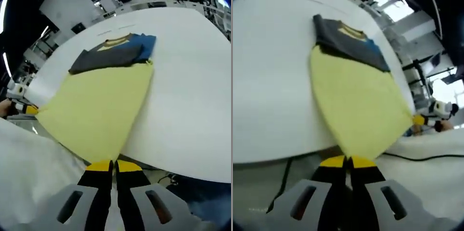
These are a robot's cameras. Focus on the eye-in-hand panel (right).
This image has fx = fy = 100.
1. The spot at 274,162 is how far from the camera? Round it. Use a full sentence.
The estimated depth of the spot at 274,162 from the camera is 10 cm.
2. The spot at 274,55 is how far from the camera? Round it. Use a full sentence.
The estimated depth of the spot at 274,55 from the camera is 12 cm.
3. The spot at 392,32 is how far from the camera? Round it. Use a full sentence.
The estimated depth of the spot at 392,32 from the camera is 222 cm.
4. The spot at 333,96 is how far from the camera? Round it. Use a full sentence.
The estimated depth of the spot at 333,96 from the camera is 17 cm.
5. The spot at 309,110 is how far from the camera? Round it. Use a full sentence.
The estimated depth of the spot at 309,110 from the camera is 15 cm.
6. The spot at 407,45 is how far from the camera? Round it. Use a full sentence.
The estimated depth of the spot at 407,45 from the camera is 335 cm.
